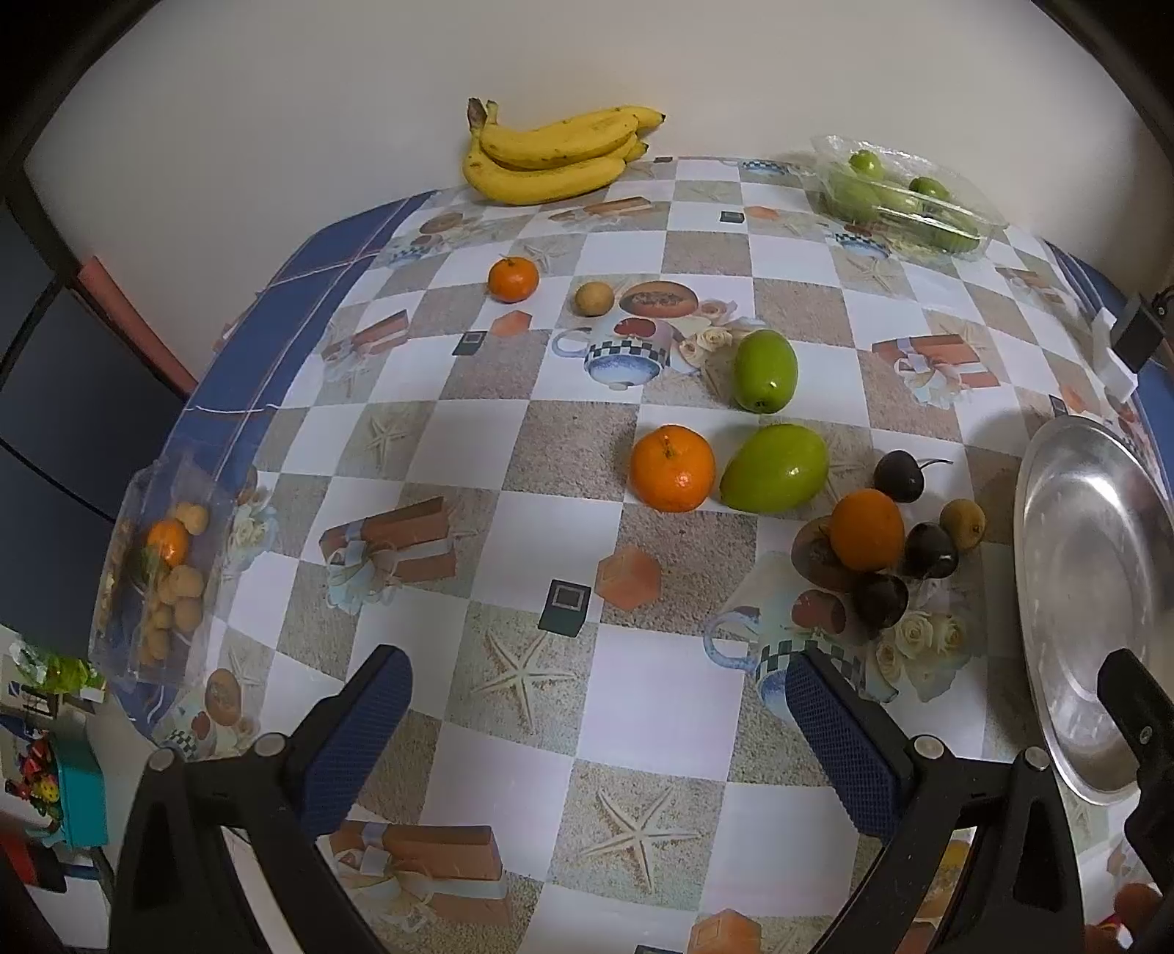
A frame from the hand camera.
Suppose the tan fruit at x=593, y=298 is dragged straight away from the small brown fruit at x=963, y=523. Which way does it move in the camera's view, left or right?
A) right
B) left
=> B
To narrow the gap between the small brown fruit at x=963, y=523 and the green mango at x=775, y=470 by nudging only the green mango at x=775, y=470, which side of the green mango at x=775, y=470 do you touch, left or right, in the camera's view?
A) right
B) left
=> B
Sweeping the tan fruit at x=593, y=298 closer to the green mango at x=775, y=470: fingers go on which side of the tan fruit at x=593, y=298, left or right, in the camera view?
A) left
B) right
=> A
